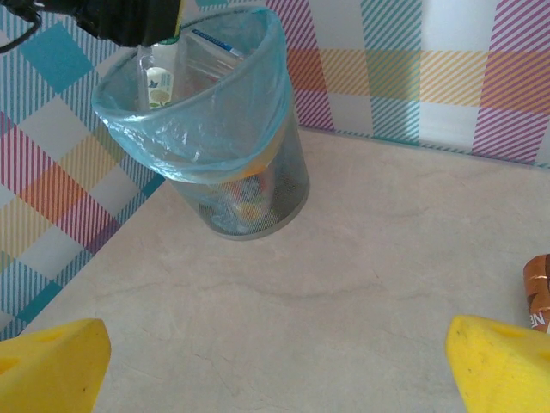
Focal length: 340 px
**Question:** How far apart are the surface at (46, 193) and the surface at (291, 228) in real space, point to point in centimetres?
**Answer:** 47.0

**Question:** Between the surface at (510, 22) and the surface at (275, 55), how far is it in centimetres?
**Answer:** 29.0

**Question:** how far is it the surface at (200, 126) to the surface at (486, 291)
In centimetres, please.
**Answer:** 39.8

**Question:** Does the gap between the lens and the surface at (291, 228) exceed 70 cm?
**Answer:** no

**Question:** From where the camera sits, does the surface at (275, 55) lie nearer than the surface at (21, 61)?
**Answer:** yes

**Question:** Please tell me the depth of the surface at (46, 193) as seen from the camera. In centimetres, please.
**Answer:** 63.6

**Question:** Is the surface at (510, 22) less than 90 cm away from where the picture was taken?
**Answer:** yes

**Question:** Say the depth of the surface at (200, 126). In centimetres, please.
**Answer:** 38.3

